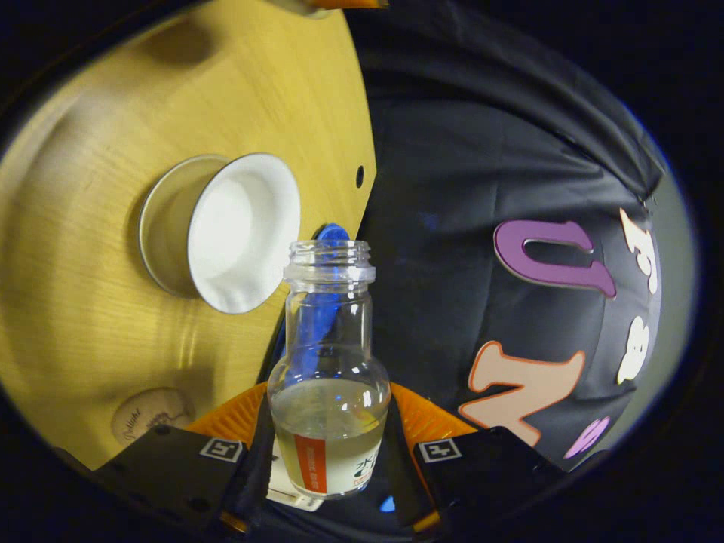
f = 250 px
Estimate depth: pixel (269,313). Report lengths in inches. 11.7
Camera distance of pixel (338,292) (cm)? 9.4
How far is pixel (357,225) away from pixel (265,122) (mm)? 384
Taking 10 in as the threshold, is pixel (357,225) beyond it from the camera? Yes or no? Yes
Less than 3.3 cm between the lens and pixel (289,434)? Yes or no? No
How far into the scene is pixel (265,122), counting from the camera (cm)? 17.6
